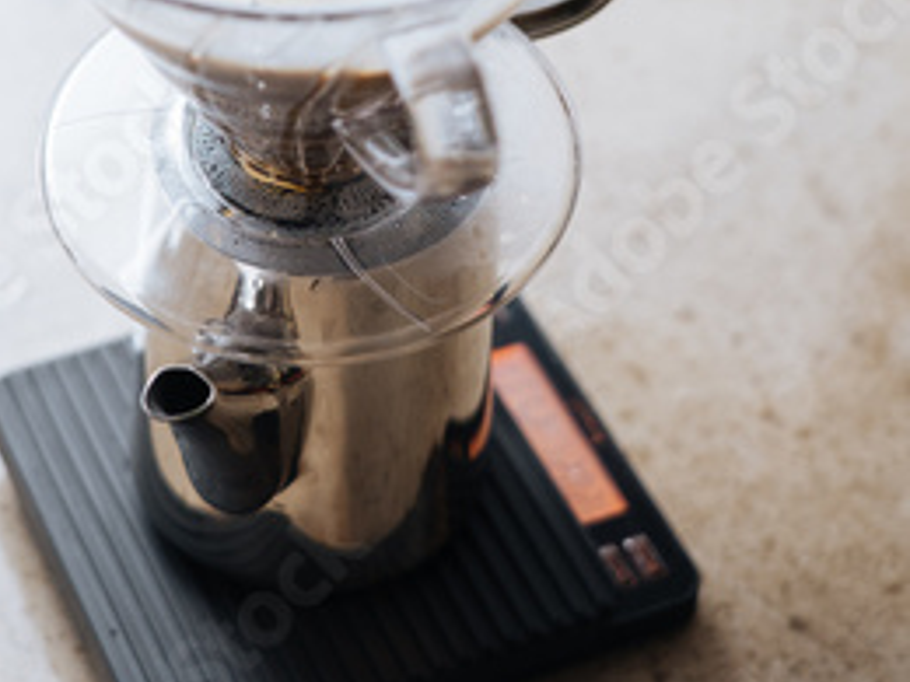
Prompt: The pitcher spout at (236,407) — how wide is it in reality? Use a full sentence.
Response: Width-wise, the pitcher spout at (236,407) comes in at 2.9 cm.

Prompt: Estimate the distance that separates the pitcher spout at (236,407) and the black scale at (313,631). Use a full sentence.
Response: The 3D distance between the pitcher spout at (236,407) and the black scale at (313,631) comes to 6.1 cm.

